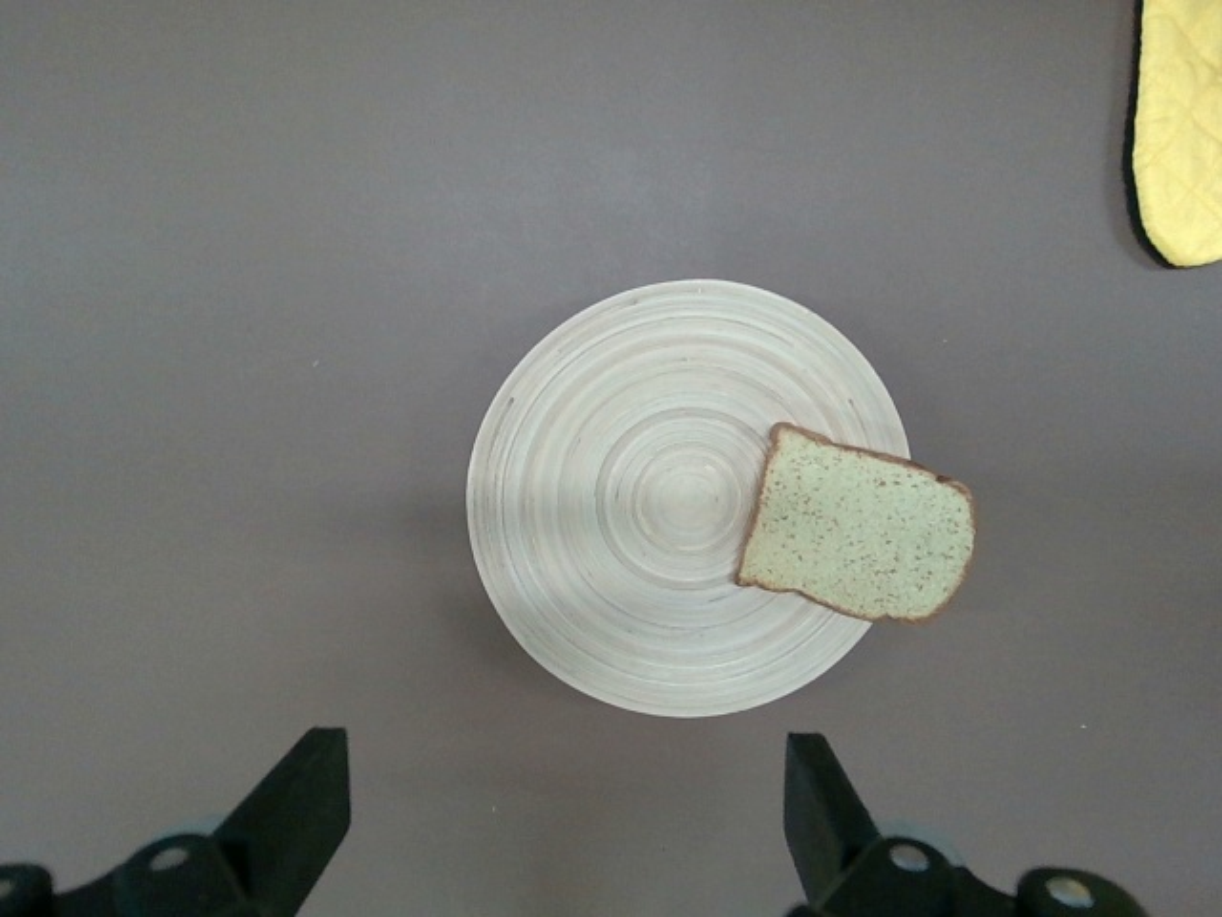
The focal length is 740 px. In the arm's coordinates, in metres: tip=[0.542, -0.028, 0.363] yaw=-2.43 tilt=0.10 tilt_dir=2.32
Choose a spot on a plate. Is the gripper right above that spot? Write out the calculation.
Plate: at (621, 444)
Going straight down, the gripper lands at: (600, 460)
Gap right in the image ≈ 0.015 m
Gap up in the image ≈ 0.011 m
Image right, in the arm's axes = (cos(yaw), sin(yaw)) = (cos(-2.43), sin(-2.43)) = (-0.757, -0.653)
Image up, in the arm's axes = (-sin(yaw), cos(yaw)) = (0.653, -0.757)
Move = gap right × image right + gap up × image up = 0.015 × (-0.757, -0.653) + 0.011 × (0.653, -0.757) = (-0.004, -0.018) m
Target = tip + move = (0.542, -0.028) + (-0.004, -0.018) = (0.538, -0.046) m
Distance to move = √((-0.004)² + (-0.018)²) = 0.018 m
Lined up (within 0.02 m)? 0.018 < 0.02, so yes
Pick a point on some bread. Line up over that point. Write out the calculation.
Bread: at (860, 530)
Going straight down, the gripper lands at: (600, 460)
Gap right in the image ≈ 0.171 m
Gap up in the image ≈ -0.043 m
Image right, in the arm's axes = (cos(yaw), sin(yaw)) = (cos(-2.43), sin(-2.43)) = (-0.757, -0.653)
Image up, in the arm's axes = (-sin(yaw), cos(yaw)) = (0.653, -0.757)
Move = gap right × image right + gap up × image up = 0.171 × (-0.757, -0.653) + (-0.043) × (0.653, -0.757) = (-0.158, -0.079) m
Target = tip + move = (0.542, -0.028) + (-0.158, -0.079) = (0.384, -0.107) m
Distance to move = √((-0.158)² + (-0.079)²) = 0.177 m
Lined up to begin with (within 0.02 m)? 0.177 ≥ 0.02, so no
